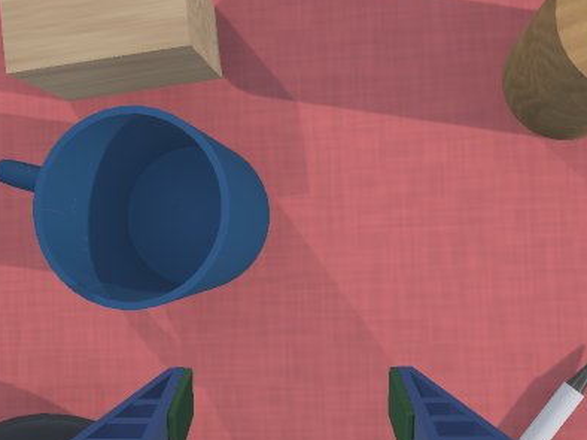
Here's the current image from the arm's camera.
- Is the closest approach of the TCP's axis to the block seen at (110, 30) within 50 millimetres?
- no
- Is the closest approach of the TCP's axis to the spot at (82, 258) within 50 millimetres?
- no
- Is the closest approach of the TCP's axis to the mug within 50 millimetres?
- no
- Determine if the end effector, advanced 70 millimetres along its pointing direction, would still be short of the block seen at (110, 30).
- yes
